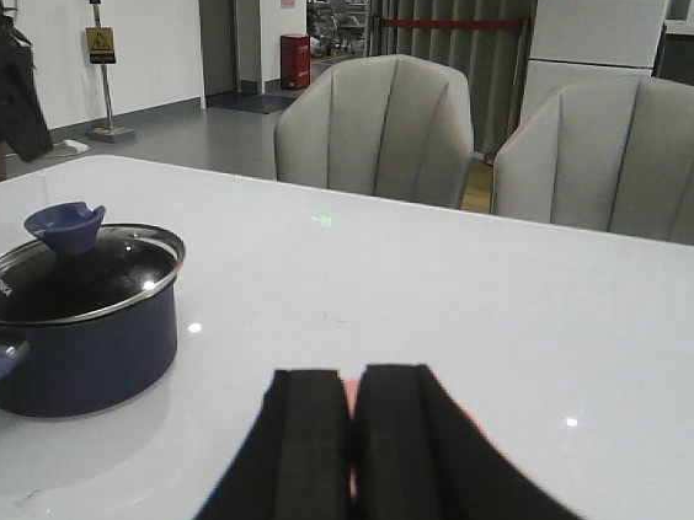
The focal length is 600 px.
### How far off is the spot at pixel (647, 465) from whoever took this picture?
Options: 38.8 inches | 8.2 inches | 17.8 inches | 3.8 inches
17.8 inches

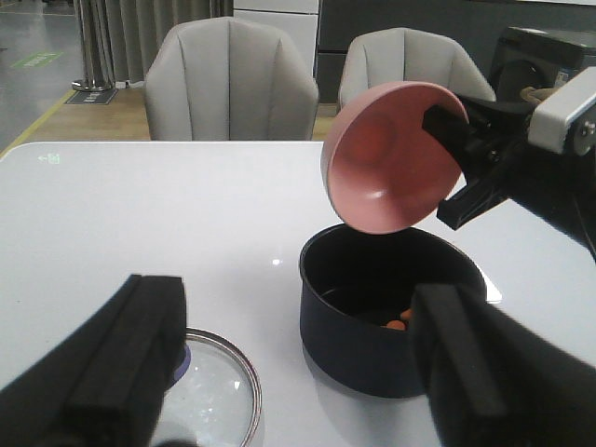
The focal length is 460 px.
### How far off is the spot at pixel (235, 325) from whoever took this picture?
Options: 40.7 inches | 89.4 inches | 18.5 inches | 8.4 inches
18.5 inches

